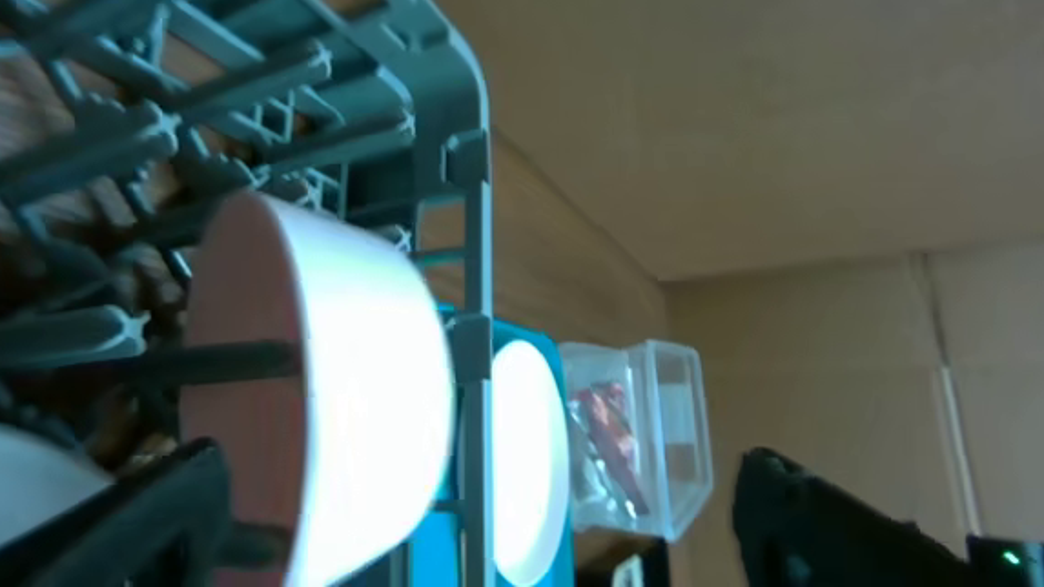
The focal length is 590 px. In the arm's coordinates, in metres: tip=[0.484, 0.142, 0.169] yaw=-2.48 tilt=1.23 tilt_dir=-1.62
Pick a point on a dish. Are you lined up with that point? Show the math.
Dish: at (319, 385)
Spot straight below the gripper: (49, 465)
Gap right in the image ~ 0.013 m
Gap up in the image ~ 0.018 m
Image right, in the arm's axes = (cos(yaw), sin(yaw)) = (cos(-2.48), sin(-2.48)) = (-0.789, -0.614)
Image up, in the arm's axes = (-sin(yaw), cos(yaw)) = (0.614, -0.789)
Move = gap right * image right + gap up * image up = 0.013 * (-0.789, -0.614) + 0.018 * (0.614, -0.789) = (0.001, -0.022) m
New position = tip + move = (0.484, 0.142) + (0.001, -0.022) = (0.485, 0.120) m
Length of the move = sqrt(0.001**2 + (-0.022)**2) = 0.022 m
Lined up (within 0.02 m)? 0.022 >= 0.02, so no
